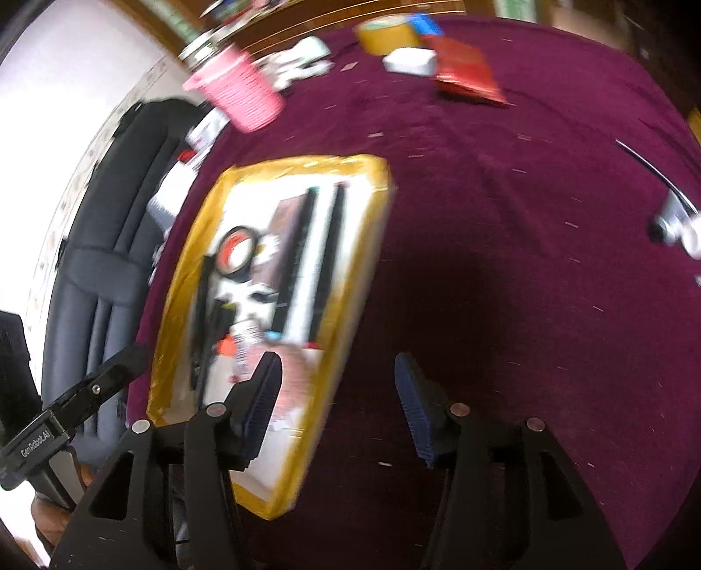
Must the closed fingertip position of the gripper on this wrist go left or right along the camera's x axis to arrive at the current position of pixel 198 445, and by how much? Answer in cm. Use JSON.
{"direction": "left", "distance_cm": 3.9}

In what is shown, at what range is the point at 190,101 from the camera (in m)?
1.041

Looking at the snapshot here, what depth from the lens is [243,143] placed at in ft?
1.175

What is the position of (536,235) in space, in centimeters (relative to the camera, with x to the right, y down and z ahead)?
(15.2, -4.0, 16.2)

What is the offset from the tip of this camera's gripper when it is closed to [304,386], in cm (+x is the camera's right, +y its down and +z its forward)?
(-2.6, 3.8, 6.8)

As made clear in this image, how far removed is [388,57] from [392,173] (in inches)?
8.40

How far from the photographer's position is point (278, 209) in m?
0.264

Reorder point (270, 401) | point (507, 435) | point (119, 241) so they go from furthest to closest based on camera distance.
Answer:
point (119, 241) > point (270, 401) > point (507, 435)

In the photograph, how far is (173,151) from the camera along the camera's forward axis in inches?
37.83

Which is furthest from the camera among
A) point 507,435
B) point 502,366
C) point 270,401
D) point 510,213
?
point 510,213

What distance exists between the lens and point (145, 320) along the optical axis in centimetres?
33.4

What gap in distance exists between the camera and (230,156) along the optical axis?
1.182 ft

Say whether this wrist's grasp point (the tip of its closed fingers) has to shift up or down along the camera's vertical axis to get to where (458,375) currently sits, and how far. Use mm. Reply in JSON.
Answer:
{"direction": "down", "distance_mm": 22}

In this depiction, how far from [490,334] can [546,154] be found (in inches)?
7.03

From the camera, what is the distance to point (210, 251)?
0.889 feet

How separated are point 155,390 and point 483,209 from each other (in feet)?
1.180

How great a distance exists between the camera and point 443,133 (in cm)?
22.0

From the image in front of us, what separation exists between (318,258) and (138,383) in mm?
332

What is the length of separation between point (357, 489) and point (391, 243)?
194 mm

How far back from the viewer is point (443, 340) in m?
0.173

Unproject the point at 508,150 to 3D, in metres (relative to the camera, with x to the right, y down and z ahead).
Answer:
(0.158, -0.127, 0.188)

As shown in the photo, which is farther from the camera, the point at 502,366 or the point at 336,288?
the point at 336,288

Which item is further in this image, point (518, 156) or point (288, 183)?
point (288, 183)

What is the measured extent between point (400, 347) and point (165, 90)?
5.821 feet

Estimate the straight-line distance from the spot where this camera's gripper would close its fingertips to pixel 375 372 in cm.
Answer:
6.6

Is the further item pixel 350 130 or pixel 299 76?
pixel 299 76

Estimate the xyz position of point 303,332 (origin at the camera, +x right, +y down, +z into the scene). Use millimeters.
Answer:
(-26, 35, 210)
